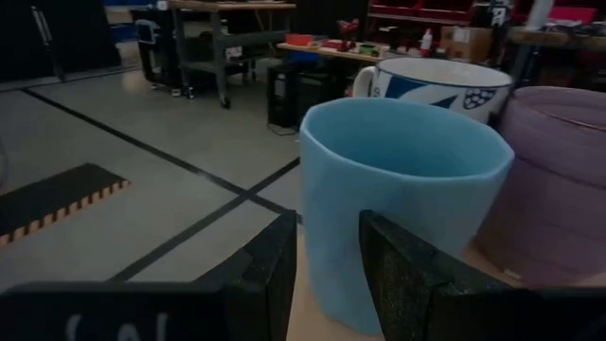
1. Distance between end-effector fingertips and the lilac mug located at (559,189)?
About 4.9 in.
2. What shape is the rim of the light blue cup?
Roughly octagonal
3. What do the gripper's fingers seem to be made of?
Black plastic or rubber
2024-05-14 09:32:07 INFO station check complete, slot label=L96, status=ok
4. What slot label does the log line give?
L96
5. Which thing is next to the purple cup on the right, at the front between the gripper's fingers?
A light blue cup is next to the purple cup.
